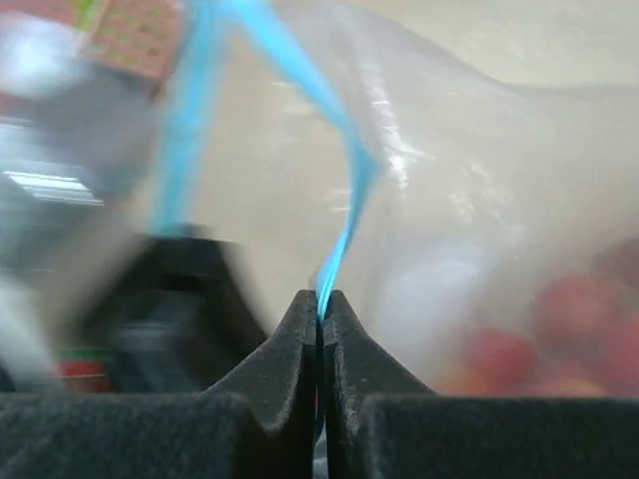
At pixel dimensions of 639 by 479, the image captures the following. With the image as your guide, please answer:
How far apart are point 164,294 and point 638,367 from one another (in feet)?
0.749

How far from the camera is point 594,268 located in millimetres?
268

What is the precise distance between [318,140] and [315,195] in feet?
0.127

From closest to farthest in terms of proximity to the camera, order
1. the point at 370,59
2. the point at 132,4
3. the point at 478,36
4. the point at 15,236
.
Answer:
the point at 15,236, the point at 478,36, the point at 370,59, the point at 132,4

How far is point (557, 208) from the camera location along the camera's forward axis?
278mm

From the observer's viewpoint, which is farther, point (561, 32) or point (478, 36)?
point (478, 36)

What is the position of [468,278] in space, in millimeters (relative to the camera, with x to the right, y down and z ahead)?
(83, 22, 299)

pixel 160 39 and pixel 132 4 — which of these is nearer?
pixel 132 4

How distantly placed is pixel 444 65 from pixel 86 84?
0.249 meters

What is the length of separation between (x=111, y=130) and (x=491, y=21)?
25.6 centimetres

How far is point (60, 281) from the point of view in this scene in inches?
5.32

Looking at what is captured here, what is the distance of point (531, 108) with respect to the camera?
0.947ft

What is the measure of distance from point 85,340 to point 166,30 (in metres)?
0.383

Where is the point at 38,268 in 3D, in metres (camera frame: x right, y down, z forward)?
(-0.067, 0.007, 0.129)

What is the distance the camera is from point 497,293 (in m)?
0.292

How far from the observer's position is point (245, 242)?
1.322ft

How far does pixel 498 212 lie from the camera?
0.296 metres

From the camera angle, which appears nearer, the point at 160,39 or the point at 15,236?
the point at 15,236

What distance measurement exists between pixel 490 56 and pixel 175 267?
232 mm

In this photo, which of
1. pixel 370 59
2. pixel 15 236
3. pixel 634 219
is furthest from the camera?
pixel 370 59

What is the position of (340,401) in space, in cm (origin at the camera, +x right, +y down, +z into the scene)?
(0.3, 2.3, 7.6)

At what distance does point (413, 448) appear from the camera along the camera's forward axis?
0.105 feet

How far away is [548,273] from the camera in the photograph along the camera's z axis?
28.2 cm
